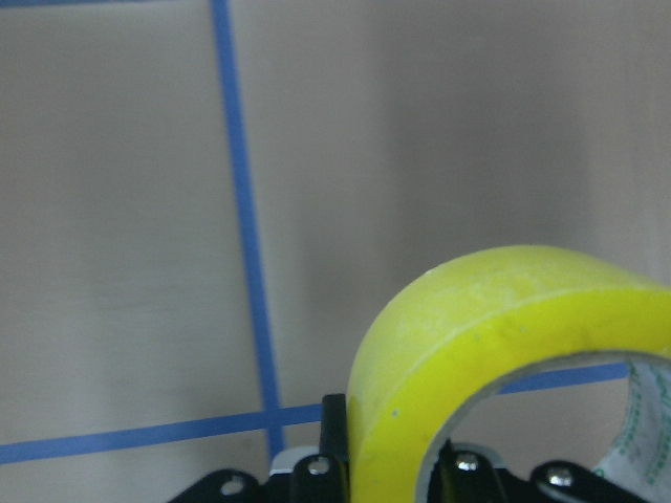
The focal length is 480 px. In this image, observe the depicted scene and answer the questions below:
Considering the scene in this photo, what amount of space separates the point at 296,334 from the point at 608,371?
19.1cm

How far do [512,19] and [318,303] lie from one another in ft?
0.662

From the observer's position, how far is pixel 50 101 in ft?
0.850

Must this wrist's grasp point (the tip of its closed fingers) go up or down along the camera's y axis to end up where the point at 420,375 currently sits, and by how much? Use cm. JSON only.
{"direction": "up", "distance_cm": 3.2}

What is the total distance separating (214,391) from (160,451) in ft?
0.142

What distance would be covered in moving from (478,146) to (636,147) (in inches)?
3.95

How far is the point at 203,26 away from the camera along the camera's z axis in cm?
26.7

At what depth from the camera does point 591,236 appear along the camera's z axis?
0.959 feet

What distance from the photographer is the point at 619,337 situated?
101 millimetres

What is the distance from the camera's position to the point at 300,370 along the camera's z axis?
275 mm

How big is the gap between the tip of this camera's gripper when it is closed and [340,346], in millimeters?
117

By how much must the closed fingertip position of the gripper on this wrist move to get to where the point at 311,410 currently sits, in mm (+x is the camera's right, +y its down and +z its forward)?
(-28, 32, 115)

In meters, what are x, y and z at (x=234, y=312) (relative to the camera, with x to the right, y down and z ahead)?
(-0.059, 0.035, 0.271)

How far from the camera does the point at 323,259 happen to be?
0.276m

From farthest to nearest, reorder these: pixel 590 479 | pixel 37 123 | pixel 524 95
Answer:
pixel 524 95, pixel 37 123, pixel 590 479

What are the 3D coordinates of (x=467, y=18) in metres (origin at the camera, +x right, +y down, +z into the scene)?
(0.074, -0.135, 0.282)

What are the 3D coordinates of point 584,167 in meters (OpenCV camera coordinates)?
(0.147, -0.050, 0.291)

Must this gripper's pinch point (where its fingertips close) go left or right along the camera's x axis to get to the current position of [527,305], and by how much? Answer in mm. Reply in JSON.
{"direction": "right", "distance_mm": 28}

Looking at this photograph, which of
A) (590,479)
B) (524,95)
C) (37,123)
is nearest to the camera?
(590,479)

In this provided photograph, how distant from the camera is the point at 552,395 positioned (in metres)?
0.290

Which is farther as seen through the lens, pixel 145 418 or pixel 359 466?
pixel 145 418

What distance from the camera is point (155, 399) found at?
26.7cm

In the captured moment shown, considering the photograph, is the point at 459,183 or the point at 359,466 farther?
the point at 459,183

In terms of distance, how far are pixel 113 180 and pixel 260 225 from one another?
0.270 feet

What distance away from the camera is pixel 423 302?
0.130 meters

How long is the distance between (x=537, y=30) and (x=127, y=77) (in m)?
0.237
